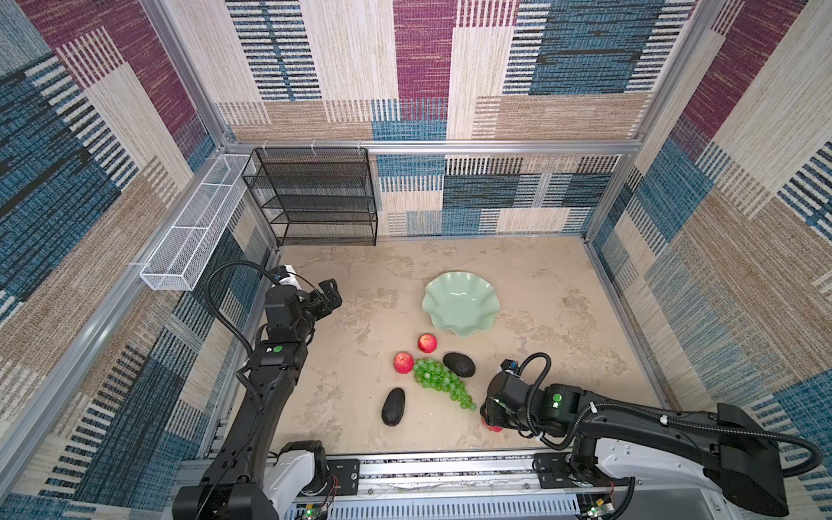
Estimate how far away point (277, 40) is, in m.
0.761
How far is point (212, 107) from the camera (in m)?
0.871
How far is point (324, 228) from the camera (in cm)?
122.6
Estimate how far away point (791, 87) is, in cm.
57.7
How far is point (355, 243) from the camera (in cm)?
122.8
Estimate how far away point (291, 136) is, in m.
0.945
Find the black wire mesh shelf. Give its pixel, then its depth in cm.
(303, 196), 112.5 cm
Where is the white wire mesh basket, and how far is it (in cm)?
(177, 262), 71.5 cm
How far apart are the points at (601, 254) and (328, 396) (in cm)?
104.5
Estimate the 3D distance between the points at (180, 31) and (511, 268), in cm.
109.5
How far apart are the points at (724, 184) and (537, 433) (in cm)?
66.5
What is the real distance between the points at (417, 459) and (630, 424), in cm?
48.4
